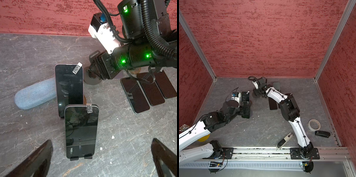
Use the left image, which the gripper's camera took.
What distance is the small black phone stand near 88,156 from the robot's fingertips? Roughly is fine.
208 millimeters
